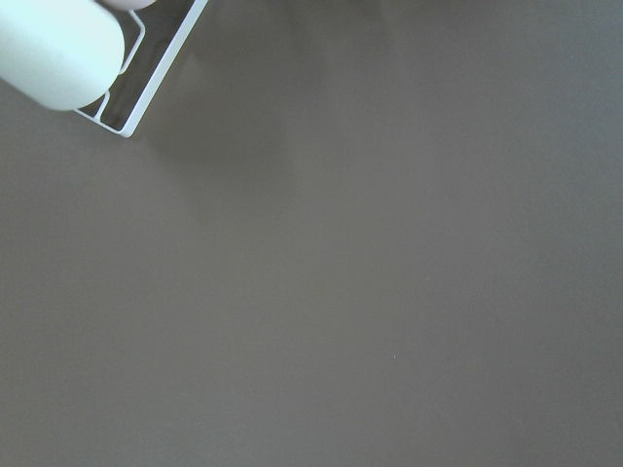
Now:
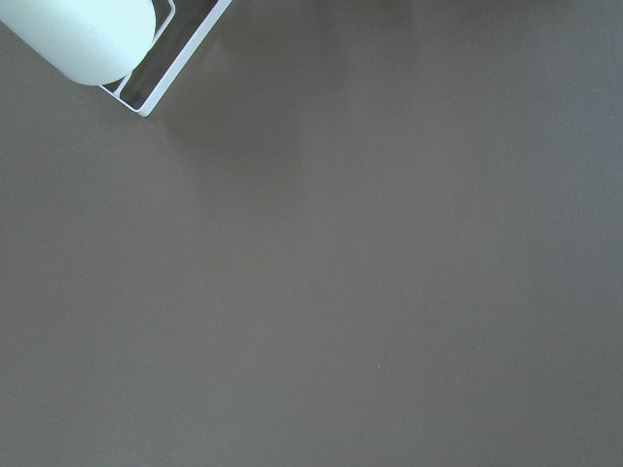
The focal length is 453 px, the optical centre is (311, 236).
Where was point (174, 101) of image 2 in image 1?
[154, 119]
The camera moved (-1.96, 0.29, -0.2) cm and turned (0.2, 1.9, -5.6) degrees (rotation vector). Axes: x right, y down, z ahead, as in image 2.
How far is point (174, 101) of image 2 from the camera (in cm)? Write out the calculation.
In image 1: (154, 119)
Lens distortion: small
Without the rotation = (154, 119) rotated by (-0.2, -1.9, 5.6) degrees = (149, 104)
Shift in x = 149 - 174 = -25 px
Pixels from centre = 149 - 311 = -162 px
Depth = (focal length × move right - pixels from centre × move ahead) / shift = (453 × (-1.96) - (-162) × (-0.2)) / (-25) = (-887.88 - 32.4) / (-25) = -920.28 / (-25) = 36.8 cm
